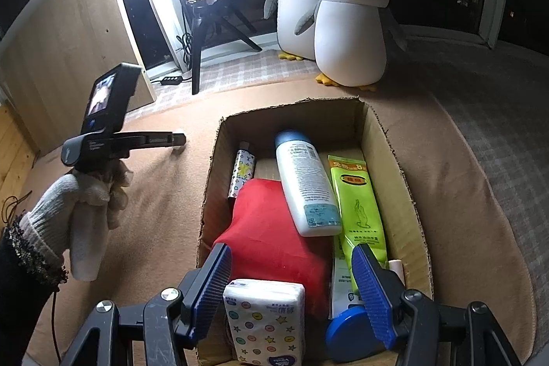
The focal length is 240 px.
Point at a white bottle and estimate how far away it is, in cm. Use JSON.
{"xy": [307, 183], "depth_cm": 21.2}
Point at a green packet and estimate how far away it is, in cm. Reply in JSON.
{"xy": [357, 199], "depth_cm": 22.4}
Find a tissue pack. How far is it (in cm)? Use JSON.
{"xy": [266, 320], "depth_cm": 14.5}
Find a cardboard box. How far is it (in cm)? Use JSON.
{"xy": [390, 164], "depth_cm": 21.1}
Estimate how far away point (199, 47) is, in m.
0.397
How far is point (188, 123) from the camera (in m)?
0.380
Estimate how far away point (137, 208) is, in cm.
29.6
